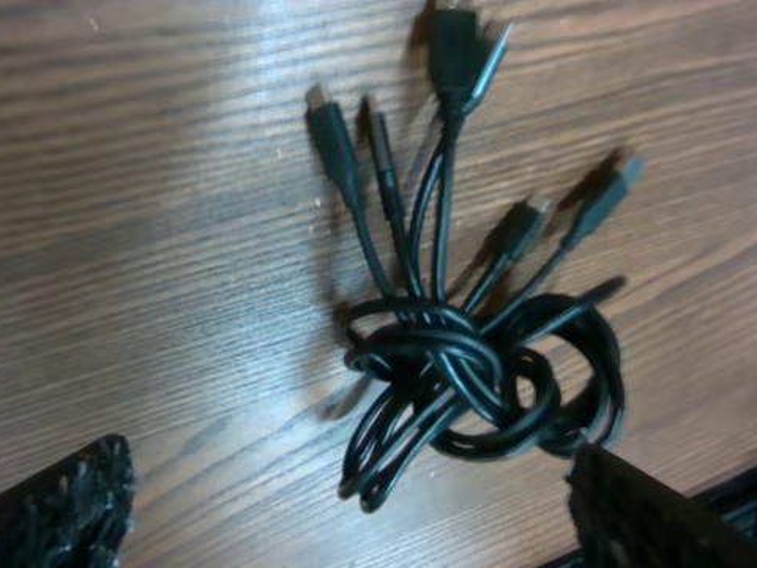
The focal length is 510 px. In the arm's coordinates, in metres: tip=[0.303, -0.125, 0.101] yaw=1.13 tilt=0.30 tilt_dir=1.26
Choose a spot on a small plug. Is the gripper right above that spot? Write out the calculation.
Small plug: pixel (328, 127)
Going straight down, the gripper lands at: (271, 257)
Error right in the image ≈ 0.020 m
Error up in the image ≈ 0.048 m
Image right, in the arm's axes = (cos(yaw), sin(yaw)) = (cos(1.13), sin(1.13)) = (0.427, 0.904)
Image up, in the arm's axes = (-sin(yaw), cos(yaw)) = (-0.904, 0.427)
Move = error right × image right + error up × image up = 0.020 × (0.427, 0.904) + 0.048 × (-0.904, 0.427) = (-0.035, 0.039) m
Target = tip + move = (0.303, -0.125) + (-0.035, 0.039) = (0.268, -0.086) m
Distance to move = √((-0.035)² + 0.039²) = 0.052 m
Lined up (within 0.02 m)? 0.052 ≥ 0.02, so no
